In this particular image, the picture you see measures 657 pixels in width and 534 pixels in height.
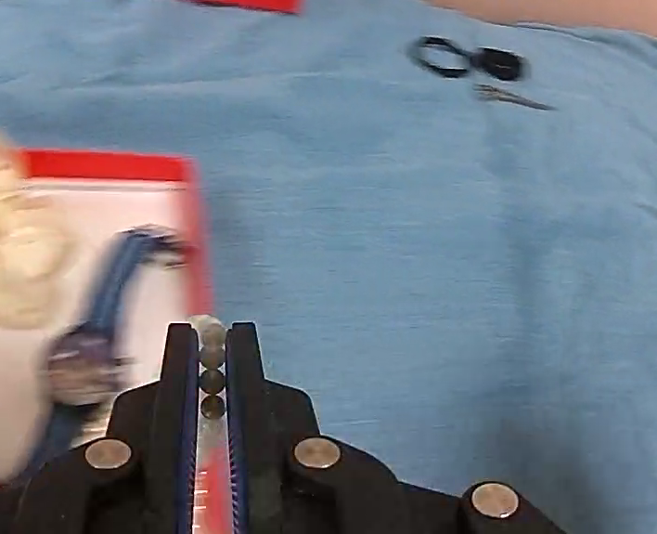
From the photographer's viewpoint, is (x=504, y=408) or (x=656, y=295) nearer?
(x=504, y=408)

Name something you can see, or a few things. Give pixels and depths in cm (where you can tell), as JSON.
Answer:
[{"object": "black hair tie", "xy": [441, 57]}, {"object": "pale bead bracelet", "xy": [213, 380]}, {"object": "metal hair clip", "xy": [515, 98], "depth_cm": 47.9}, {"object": "blue-strapped watch", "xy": [93, 343], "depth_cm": 24.6}, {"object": "blue blanket", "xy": [404, 222], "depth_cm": 36.3}]

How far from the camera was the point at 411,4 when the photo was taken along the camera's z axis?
54.9cm

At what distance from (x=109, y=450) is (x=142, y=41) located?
394 millimetres

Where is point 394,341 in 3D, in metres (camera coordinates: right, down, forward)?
(0.038, 0.042, 0.318)

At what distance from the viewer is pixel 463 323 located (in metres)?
0.336

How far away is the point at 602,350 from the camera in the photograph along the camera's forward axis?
0.358 metres

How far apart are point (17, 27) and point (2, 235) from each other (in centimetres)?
23.6

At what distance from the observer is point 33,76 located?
34.2 cm

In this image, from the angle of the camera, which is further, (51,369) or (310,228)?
(310,228)

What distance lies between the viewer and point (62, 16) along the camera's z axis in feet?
1.295

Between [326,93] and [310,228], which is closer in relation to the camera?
[310,228]

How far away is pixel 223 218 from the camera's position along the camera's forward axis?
0.329 m

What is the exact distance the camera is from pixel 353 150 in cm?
38.5

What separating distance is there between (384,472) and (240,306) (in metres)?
0.229

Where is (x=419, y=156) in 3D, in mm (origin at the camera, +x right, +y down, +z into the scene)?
(67, -77, 400)

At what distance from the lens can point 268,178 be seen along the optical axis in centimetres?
35.2

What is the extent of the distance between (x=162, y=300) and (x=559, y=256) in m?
0.275
